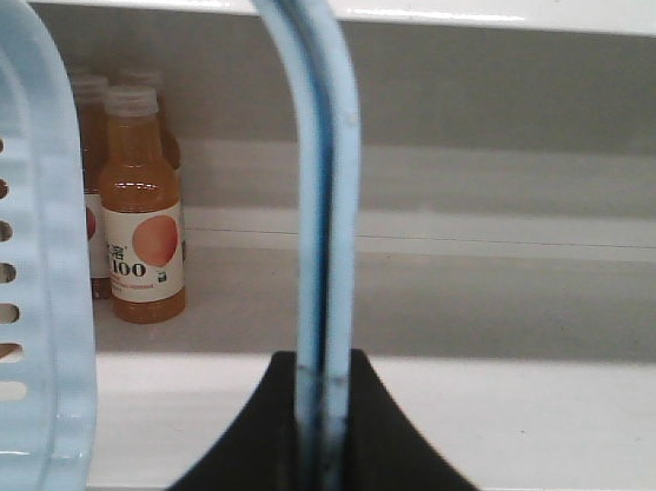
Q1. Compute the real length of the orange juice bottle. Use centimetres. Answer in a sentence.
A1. Measured end to end, the orange juice bottle is approximately 20.6 cm.

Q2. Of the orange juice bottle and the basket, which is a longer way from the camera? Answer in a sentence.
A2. Of the orange juice bottle and the basket, the one farther from the camera is the orange juice bottle.

